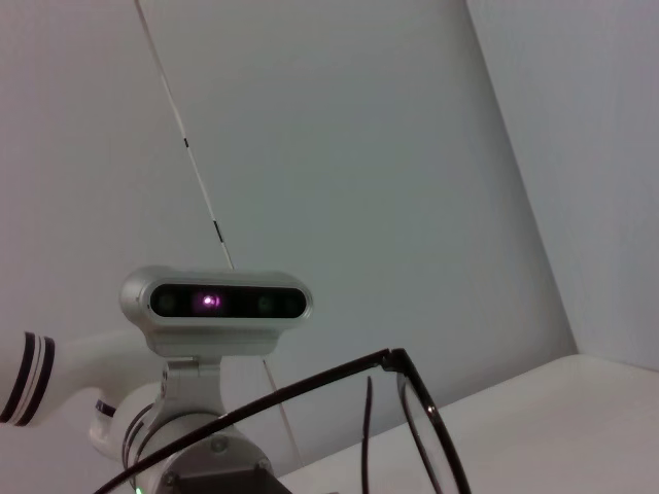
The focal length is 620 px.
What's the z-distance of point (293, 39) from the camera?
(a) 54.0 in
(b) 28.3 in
b
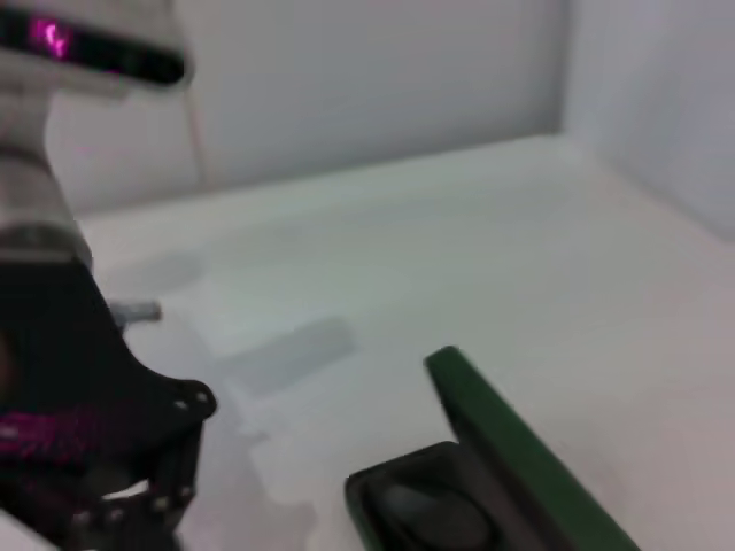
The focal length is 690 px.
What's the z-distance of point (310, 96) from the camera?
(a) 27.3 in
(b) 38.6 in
a
